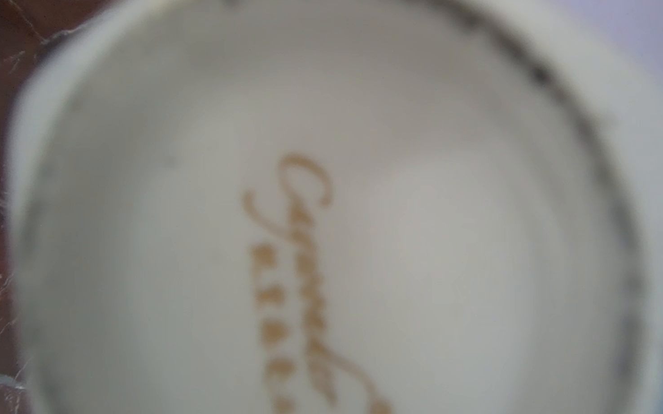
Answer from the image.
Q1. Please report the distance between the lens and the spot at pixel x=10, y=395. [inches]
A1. approximately 6.9 inches

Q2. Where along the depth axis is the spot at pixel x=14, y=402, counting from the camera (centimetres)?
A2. approximately 17.5 centimetres

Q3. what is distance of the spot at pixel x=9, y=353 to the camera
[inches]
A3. approximately 6.7 inches

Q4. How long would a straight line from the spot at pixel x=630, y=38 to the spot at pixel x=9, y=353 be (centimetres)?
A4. approximately 32.3 centimetres

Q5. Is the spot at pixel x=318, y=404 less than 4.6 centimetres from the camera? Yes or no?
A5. no

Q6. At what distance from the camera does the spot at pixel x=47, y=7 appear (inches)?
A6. approximately 5.7 inches

